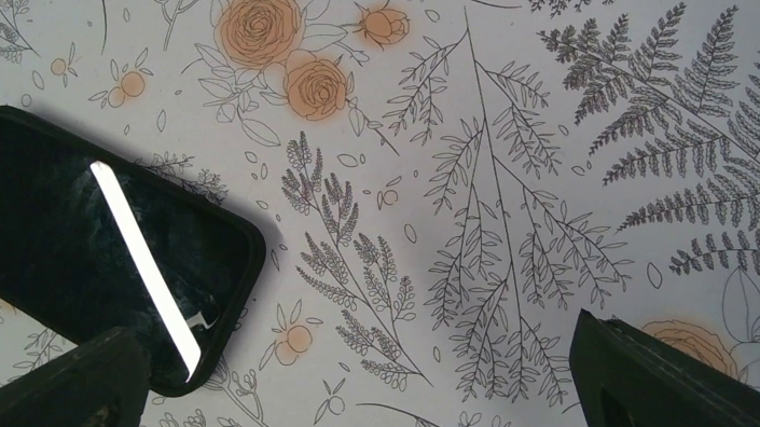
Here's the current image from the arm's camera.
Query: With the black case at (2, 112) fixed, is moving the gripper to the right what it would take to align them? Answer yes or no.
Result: No.
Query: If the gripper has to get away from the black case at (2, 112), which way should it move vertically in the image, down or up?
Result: Down.
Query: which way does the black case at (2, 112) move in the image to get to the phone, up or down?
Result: Down.
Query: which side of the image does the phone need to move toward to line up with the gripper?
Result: Right.
